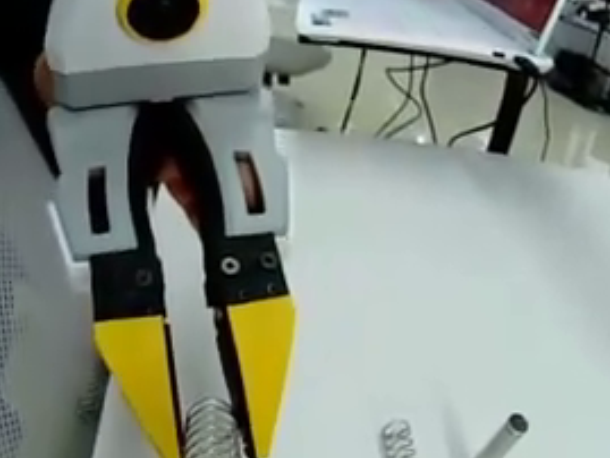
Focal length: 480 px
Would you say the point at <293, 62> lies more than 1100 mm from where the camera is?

Yes.

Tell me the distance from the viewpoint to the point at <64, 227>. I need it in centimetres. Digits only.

13.8

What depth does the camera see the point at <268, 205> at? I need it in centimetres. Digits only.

16.1

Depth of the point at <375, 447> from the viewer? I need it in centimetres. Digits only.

23.8

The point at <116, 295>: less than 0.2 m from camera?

Yes.

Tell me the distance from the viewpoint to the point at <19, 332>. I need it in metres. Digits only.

0.204

